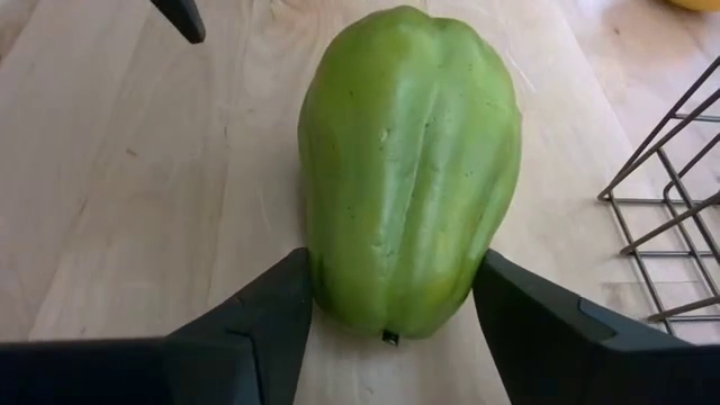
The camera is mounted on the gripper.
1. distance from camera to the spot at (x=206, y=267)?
Approx. 11.7 centimetres
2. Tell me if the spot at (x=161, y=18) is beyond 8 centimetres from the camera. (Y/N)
Y
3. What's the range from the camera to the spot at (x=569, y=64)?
Approx. 20.4 centimetres
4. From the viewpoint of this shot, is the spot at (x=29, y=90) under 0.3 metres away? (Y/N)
Y
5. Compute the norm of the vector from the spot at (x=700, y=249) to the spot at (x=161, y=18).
Approx. 26.1 centimetres
